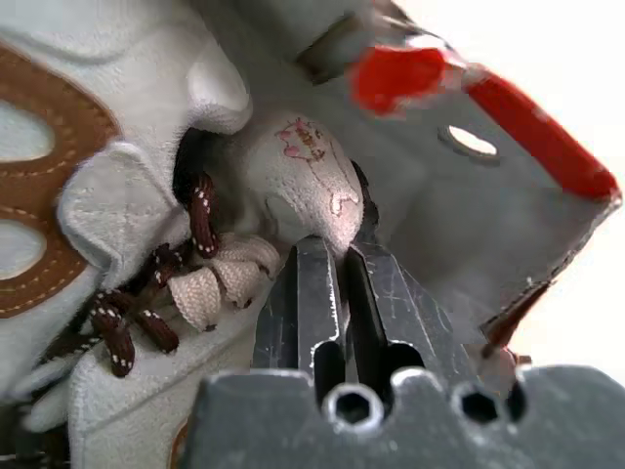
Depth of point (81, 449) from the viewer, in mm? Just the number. 80
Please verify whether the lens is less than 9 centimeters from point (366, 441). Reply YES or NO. YES
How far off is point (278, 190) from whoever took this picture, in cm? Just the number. 9.1
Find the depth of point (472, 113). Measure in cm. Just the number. 8.5
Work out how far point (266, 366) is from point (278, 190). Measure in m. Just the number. 0.044
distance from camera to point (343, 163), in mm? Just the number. 94
